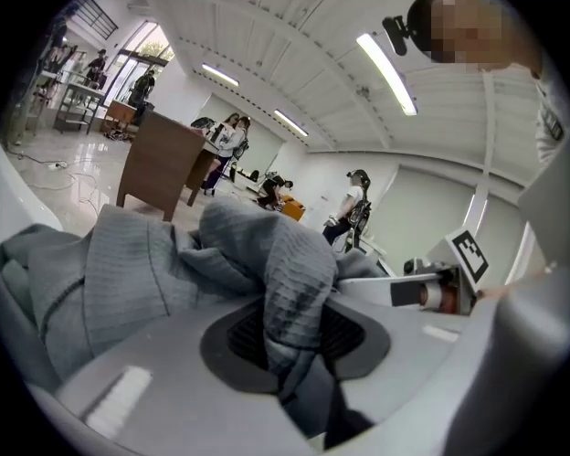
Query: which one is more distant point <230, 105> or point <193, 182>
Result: Point <230, 105>
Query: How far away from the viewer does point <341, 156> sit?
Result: 358 centimeters
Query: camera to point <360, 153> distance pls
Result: 303 centimeters
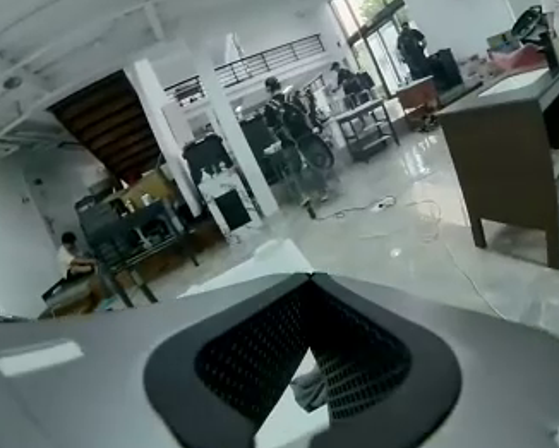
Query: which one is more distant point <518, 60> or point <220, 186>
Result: Point <220, 186>
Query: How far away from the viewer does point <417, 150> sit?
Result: 280 centimeters
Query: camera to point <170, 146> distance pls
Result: 340 centimeters
